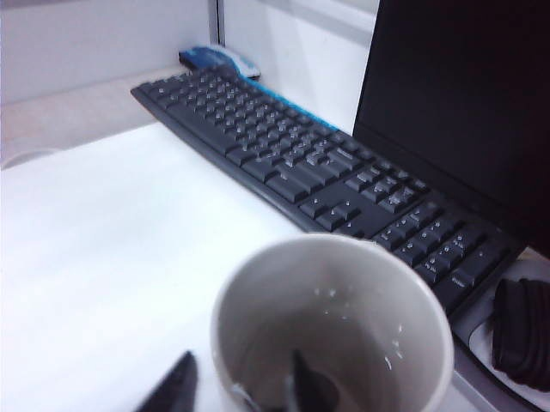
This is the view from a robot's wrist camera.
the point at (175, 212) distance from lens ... 34.8 cm
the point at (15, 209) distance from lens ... 33.8 cm
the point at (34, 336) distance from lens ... 25.4 cm
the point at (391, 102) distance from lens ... 26.6 cm
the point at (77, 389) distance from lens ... 23.1 cm
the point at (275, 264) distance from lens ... 16.6 cm
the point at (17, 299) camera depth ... 27.3 cm
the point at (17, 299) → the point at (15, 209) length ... 10.0 cm
